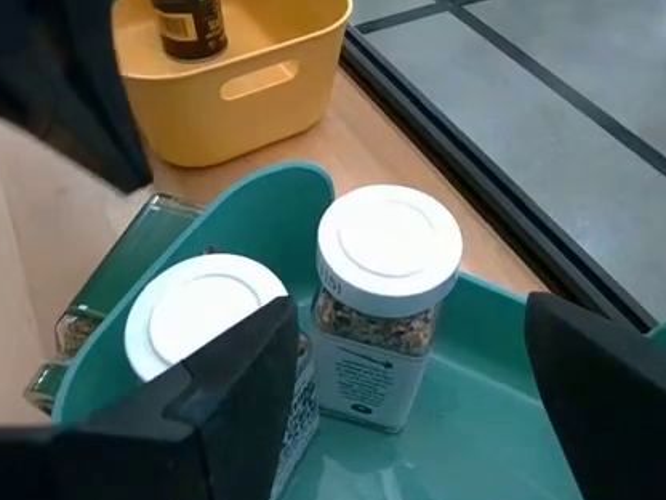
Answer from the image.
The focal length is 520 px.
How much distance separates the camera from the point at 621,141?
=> roughly 65.3 inches
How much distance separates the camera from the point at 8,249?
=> roughly 11.6 inches
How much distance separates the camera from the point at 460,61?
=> roughly 75.7 inches
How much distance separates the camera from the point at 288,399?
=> roughly 4.0 inches
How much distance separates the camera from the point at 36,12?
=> roughly 7.3 inches
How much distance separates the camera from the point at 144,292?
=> roughly 6.0 inches
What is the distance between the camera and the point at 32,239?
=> roughly 11.8 inches
